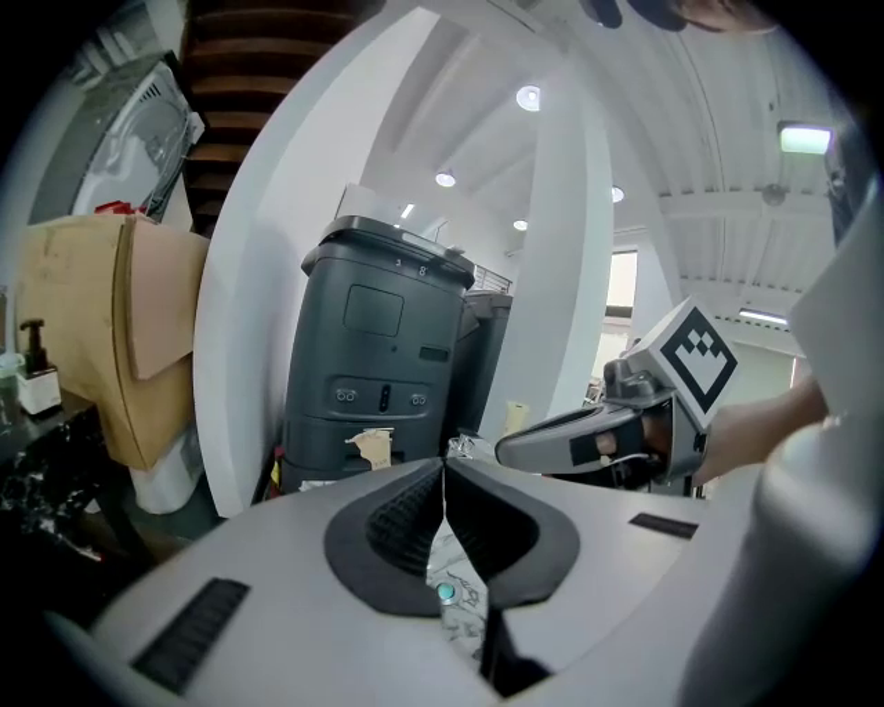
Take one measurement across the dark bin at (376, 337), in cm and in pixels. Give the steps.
Real size ≈ 50.4 cm
Edges: (293, 350), (451, 369)
Apparent size = √((451 - 293)² + (369 - 350)²) = 159 px
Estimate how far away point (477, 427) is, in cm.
97.6
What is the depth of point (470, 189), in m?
4.929
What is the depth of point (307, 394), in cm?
52.5
